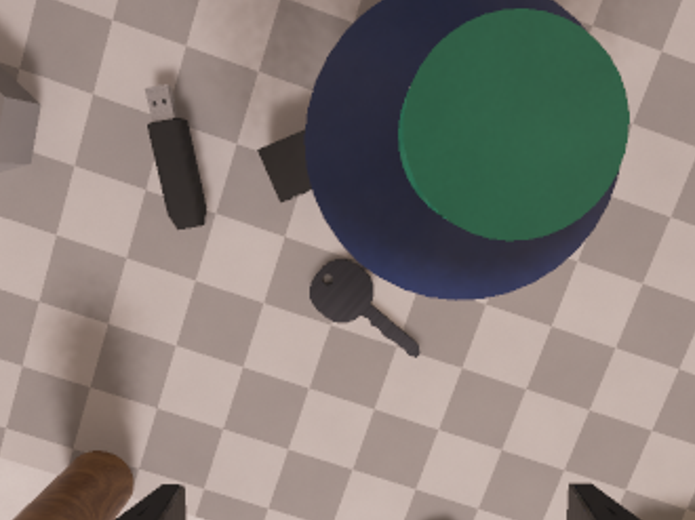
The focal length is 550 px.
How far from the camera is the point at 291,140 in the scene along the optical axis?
185 millimetres

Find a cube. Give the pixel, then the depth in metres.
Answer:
(287, 167), 0.186 metres

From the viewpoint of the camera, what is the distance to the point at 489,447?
0.719 feet

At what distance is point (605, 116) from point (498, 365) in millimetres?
158

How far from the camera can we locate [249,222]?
209 mm

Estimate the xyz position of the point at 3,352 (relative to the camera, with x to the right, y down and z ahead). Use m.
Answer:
(-0.134, 0.036, 0.222)

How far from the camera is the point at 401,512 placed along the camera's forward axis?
225mm

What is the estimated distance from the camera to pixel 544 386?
214 mm

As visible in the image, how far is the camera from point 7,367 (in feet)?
0.73

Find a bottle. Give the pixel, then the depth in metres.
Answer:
(470, 137), 0.071 metres

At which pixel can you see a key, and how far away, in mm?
(354, 302), 209 mm

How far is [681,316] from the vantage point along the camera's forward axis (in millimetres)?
207

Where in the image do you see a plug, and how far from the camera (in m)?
(175, 161), 0.196 m

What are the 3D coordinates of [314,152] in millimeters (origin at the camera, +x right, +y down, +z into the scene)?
(-6, -22, 110)

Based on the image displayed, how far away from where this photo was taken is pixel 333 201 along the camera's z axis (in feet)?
0.36
